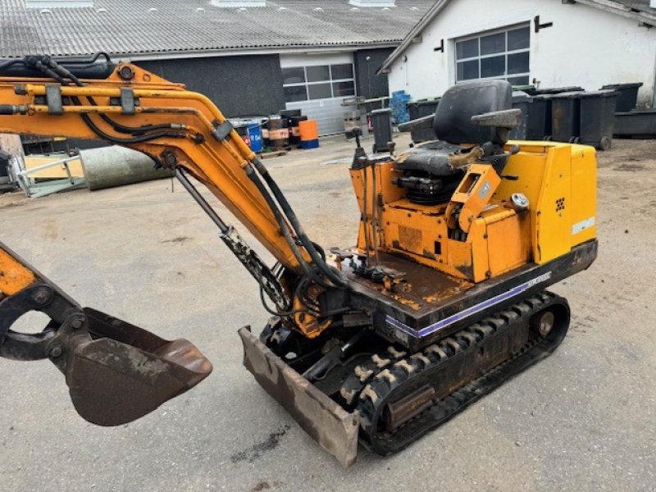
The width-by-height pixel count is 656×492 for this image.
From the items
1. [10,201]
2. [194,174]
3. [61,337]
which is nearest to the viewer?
[61,337]

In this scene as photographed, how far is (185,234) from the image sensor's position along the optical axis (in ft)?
27.2

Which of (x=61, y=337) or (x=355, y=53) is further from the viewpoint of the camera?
(x=355, y=53)

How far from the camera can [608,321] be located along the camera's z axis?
14.0 feet

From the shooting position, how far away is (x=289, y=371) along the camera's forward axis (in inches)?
127

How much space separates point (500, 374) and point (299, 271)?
66.0 inches

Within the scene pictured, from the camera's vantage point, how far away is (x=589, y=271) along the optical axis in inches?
208

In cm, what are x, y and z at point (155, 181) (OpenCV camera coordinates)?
(-472, -176, 1377)

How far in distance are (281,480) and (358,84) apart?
70.3ft

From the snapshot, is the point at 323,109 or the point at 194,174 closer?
the point at 194,174

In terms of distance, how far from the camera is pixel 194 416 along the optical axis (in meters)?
3.56

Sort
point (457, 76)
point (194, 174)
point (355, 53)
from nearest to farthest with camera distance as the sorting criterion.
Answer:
point (194, 174), point (457, 76), point (355, 53)

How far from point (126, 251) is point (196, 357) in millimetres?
5519

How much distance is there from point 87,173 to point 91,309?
440 inches

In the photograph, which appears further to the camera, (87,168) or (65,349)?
(87,168)

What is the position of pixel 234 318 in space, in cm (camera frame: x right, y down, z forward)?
(-92, 72, 499)

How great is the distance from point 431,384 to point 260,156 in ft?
47.4

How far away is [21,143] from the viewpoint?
16.1 metres

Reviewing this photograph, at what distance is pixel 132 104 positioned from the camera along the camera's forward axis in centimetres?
239

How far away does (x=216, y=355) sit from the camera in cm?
433

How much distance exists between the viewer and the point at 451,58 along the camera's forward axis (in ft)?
60.3

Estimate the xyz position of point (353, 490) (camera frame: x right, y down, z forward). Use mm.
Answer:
(143, 1359, 2795)

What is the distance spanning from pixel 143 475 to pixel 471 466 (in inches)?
77.0
